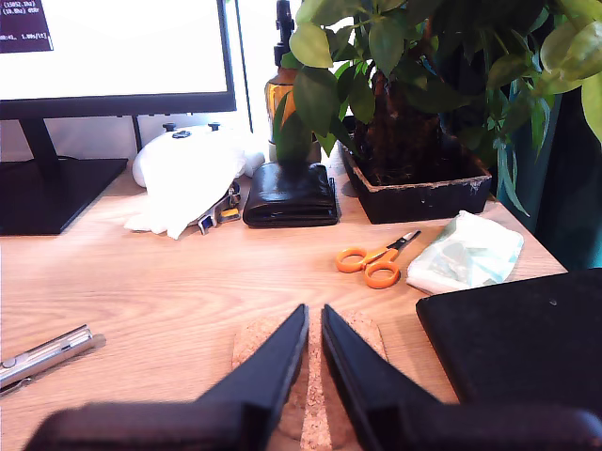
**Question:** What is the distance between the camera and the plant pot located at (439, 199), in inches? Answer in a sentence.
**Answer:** Measured from the camera, the plant pot located at (439, 199) is 16 inches away.

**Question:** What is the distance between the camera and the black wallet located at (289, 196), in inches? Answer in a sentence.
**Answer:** Measured from the camera, the black wallet located at (289, 196) is 17 inches away.

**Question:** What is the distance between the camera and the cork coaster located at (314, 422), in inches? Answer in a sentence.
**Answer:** Measured from the camera, the cork coaster located at (314, 422) is 9 inches away.

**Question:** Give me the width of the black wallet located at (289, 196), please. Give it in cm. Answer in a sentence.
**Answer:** Measured across, the black wallet located at (289, 196) comes to 9 centimetres.

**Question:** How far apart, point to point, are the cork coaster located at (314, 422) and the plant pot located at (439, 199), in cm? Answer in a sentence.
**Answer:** distance from the cork coaster located at (314, 422) to the plant pot located at (439, 199) is roughly 25 centimetres

